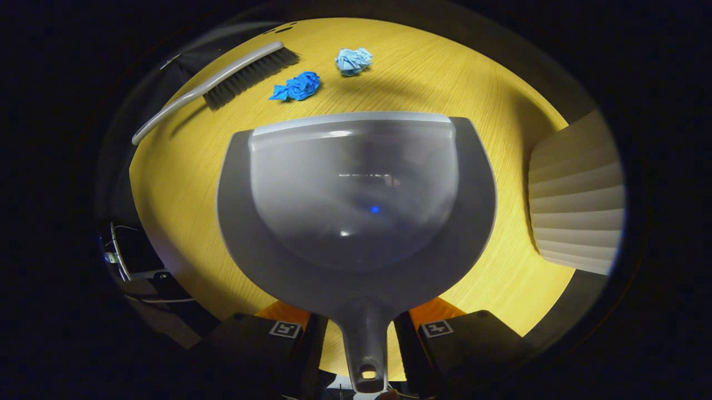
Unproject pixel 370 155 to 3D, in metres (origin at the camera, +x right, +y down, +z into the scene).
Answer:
(0.011, -0.045, 0.140)

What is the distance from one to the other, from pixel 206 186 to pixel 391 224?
198 millimetres

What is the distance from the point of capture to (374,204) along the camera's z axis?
144 mm

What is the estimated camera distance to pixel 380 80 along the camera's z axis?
15.5 cm

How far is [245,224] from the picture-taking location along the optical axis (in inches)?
4.70

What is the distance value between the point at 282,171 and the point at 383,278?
0.418 feet

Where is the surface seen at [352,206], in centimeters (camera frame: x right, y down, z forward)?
(-0.4, 0.2, 14.3)

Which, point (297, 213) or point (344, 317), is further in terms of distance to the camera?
point (297, 213)

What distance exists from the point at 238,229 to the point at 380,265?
0.381 ft

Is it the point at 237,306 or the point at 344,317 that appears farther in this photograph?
the point at 237,306

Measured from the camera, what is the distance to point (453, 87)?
15.4 centimetres

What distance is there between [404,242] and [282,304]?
0.352 feet

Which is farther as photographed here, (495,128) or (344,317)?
(495,128)

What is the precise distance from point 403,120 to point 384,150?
3.5cm

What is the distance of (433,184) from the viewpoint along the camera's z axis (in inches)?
5.65

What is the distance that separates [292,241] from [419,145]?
143 millimetres

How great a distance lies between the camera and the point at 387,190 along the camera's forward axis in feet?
0.472

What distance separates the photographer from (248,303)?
0.131 m

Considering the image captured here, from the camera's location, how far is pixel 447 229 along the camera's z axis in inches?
5.32

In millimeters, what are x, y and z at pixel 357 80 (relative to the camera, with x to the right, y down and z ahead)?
(1, -159, 155)

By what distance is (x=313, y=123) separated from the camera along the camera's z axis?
134mm
